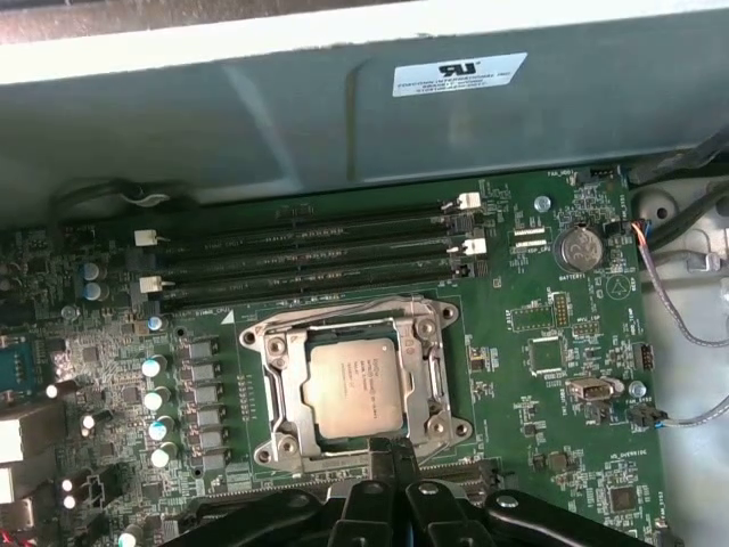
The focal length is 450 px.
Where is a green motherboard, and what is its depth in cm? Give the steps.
Position in the image: (459, 316)
Edges: (63, 402), (651, 352)
Apparent span = √((651 − 63)² + (402 − 352)²) = 590 px
True span ≈ 27.9 cm
Distance from the camera = focal length × true span ÷ apparent span = 450 × 27.9 ÷ 590 = 21.3 cm
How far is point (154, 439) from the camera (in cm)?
20.3
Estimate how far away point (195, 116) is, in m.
0.119
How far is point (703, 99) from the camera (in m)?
0.146
